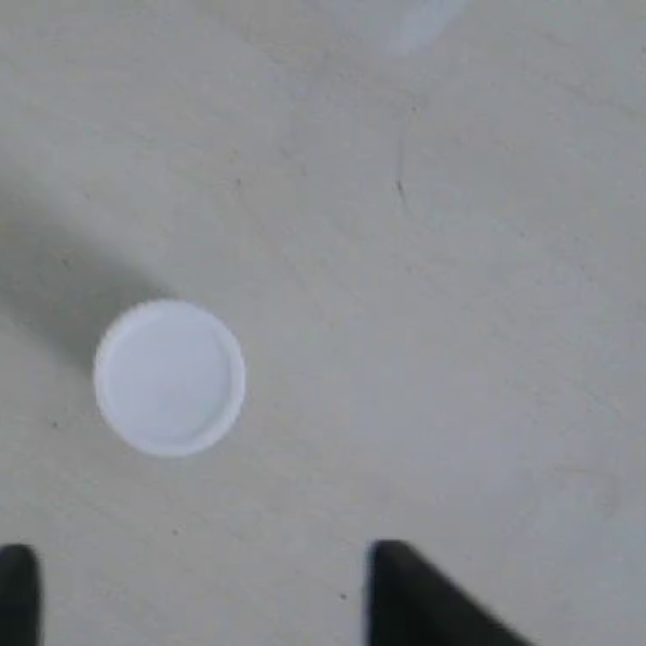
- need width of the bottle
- 3.6 cm
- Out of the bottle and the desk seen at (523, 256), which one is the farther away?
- the desk
